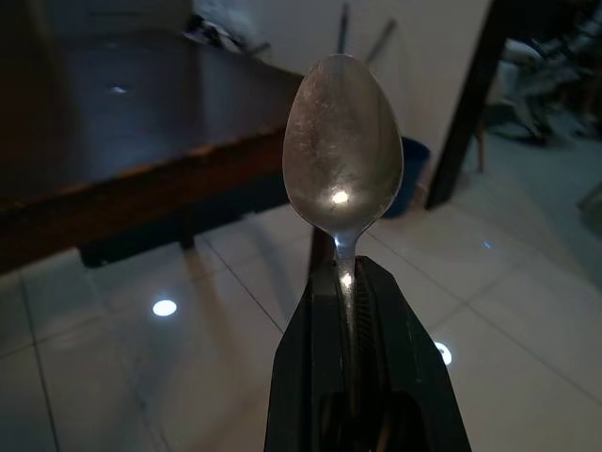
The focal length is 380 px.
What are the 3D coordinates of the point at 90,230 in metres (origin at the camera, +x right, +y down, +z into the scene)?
(-0.189, 0.008, 0.343)

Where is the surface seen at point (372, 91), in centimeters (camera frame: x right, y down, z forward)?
(2.4, -4.3, 12.7)

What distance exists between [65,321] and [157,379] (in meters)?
0.304

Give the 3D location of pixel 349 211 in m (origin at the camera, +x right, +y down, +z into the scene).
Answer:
(0.015, -0.003, 0.120)

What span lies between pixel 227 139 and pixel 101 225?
0.487 feet

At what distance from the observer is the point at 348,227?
0.122 m

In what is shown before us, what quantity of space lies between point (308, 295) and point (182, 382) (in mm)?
887

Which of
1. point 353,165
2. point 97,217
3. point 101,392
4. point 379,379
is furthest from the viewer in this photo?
point 101,392

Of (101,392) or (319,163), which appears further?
(101,392)

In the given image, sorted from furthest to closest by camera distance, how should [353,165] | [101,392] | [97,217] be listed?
[101,392]
[97,217]
[353,165]

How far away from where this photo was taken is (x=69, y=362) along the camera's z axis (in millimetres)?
879

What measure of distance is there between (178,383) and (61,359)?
0.931 feet

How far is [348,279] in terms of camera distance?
9.4cm

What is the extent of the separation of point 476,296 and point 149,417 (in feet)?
3.069

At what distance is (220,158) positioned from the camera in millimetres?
405

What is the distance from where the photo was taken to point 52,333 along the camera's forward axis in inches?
36.63

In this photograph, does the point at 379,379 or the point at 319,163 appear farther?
the point at 319,163

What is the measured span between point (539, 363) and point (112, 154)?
3.558 feet

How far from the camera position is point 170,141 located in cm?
38.9

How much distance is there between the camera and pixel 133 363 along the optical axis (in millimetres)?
886

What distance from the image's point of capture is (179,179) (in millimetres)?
381

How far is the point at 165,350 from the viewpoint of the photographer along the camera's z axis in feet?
3.009

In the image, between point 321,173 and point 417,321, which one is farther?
point 321,173
